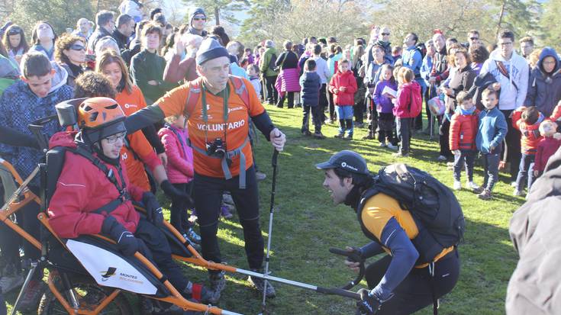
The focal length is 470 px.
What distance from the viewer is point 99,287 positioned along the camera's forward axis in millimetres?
3744

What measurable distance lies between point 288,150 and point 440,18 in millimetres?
23760

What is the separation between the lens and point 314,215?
6.96 m

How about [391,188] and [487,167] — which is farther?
[487,167]

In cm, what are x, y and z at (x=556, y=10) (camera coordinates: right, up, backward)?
(2210, 1181, -3759)

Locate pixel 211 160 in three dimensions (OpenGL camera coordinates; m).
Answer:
(-0.64, -0.03, -4.39)

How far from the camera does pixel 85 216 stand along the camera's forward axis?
11.1 feet

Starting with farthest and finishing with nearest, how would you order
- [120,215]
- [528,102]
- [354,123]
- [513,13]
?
[513,13], [354,123], [528,102], [120,215]

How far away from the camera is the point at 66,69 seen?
17.5ft

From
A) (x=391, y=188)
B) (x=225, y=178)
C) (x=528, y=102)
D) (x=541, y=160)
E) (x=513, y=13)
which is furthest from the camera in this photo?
(x=513, y=13)

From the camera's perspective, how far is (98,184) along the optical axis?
3541 mm

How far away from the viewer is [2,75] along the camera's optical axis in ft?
15.7

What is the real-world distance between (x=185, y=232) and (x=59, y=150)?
106 inches

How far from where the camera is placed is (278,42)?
36.2 m

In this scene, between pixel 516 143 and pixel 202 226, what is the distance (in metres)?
6.41

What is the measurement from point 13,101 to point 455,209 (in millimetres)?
3887

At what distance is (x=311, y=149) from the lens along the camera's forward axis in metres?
10.6

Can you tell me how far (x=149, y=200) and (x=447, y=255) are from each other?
2459 millimetres

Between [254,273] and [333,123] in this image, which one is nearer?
[254,273]

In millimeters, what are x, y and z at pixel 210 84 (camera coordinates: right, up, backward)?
(-626, 653, -4180)

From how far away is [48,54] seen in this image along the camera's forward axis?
7.85 meters

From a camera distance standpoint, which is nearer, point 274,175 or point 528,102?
point 274,175

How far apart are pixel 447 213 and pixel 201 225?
2.44 meters
